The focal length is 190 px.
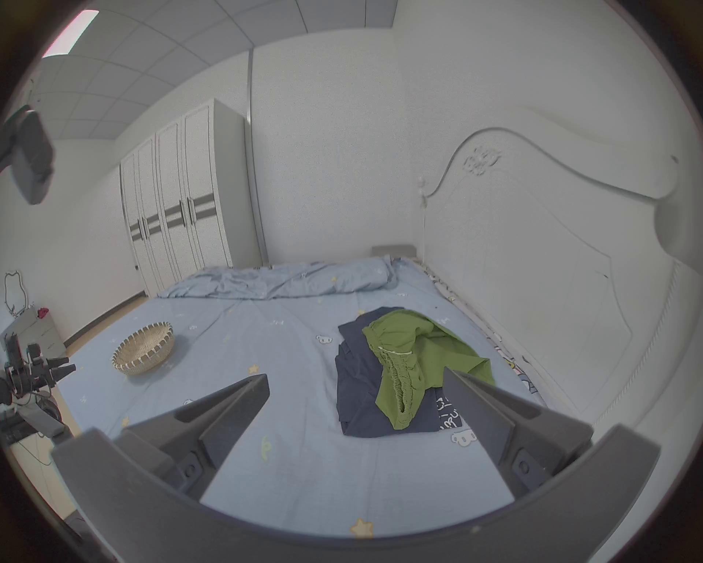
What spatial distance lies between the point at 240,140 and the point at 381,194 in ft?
4.910

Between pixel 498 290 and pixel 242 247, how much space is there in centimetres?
186.9

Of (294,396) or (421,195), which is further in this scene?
(421,195)

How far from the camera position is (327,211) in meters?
1.764

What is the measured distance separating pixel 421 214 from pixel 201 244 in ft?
5.958

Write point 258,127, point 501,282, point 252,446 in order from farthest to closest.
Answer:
point 258,127
point 501,282
point 252,446

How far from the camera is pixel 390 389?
1.165 feet

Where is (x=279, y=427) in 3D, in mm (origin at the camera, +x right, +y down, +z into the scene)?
(-144, 296, 315)

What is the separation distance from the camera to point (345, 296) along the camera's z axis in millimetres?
869

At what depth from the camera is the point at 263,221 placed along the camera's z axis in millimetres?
1823

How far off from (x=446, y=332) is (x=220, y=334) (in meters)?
0.782

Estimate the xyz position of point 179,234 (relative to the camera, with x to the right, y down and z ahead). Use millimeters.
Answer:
(-1595, -448, 1367)

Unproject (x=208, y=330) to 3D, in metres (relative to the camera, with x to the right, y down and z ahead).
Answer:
(-0.578, 0.196, 0.650)

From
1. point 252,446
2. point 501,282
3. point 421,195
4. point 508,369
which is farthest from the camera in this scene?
point 421,195

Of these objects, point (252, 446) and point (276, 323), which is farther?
point (276, 323)

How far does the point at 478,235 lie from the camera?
23.07 inches

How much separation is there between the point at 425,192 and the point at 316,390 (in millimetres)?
1204

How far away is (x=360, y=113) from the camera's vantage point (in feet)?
4.587

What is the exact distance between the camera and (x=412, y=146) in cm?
127.6

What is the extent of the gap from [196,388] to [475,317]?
2.986 feet

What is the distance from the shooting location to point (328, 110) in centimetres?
139.6

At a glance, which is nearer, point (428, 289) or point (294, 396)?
point (294, 396)

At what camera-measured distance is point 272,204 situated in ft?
5.766
